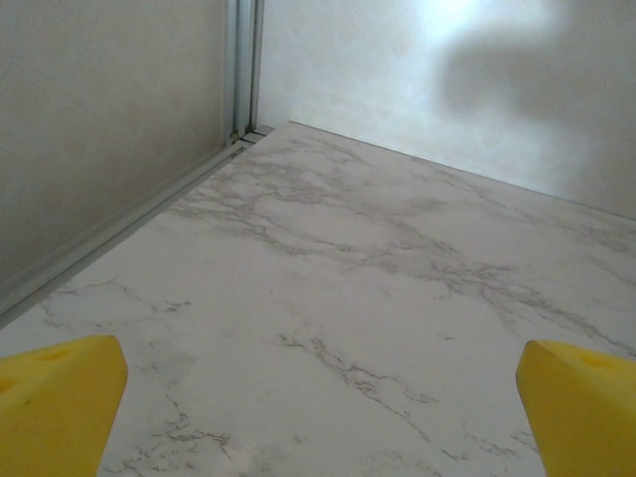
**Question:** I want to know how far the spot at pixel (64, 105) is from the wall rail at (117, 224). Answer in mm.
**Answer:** It's about 98 mm.

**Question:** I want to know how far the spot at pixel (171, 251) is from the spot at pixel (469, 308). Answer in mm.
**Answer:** It's about 222 mm.

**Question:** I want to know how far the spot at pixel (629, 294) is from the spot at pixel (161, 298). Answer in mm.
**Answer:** It's about 370 mm.

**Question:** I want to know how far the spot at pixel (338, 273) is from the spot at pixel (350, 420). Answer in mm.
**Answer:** It's about 114 mm.

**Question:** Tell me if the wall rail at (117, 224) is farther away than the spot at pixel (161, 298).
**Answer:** yes

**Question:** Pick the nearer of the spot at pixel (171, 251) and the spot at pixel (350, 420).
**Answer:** The spot at pixel (350, 420), I think.

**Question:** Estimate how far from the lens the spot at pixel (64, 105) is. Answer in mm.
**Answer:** Estimated at 295 mm.

